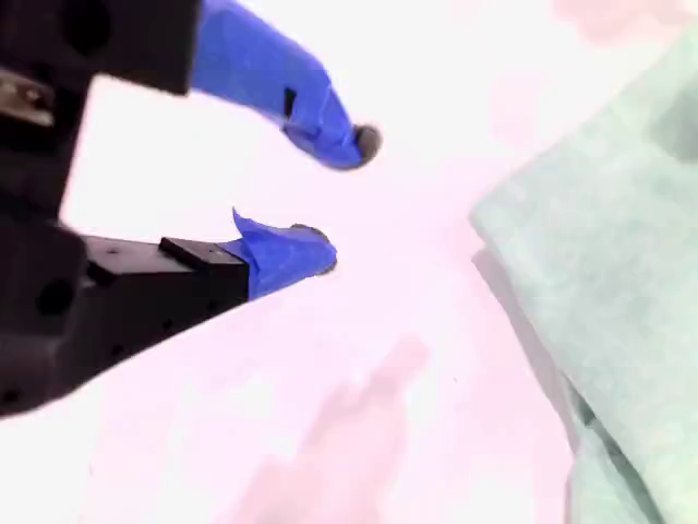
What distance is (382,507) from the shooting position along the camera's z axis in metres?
0.190

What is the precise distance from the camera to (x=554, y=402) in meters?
0.172

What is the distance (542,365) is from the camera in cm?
18.0

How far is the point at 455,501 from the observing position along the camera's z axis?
0.585 feet

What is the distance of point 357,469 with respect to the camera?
20.1cm

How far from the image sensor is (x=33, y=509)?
30.0 centimetres

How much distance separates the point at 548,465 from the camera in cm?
16.7

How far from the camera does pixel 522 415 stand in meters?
0.176

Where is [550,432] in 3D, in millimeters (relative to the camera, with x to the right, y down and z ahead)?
(63, 70, 169)

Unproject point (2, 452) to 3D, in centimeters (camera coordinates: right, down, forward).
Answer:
(-26.3, 15.6, 34.2)

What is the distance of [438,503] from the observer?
181mm

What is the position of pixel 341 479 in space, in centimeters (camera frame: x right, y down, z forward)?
(-1.3, 10.6, 20.2)
